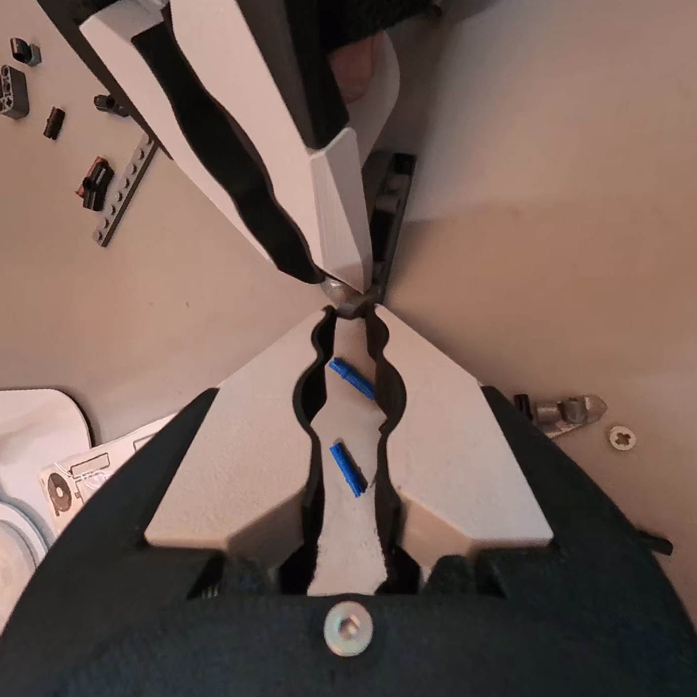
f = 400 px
Is point x=284, y=484 nearer to the point the photo was taken from than point x=386, y=543? -> Yep.
Between point x=540, y=515 and point x=668, y=86, which is nearer the lens? -> point x=540, y=515
how far away is point x=236, y=54 from the camera in this shot -> Around 8.5 cm.
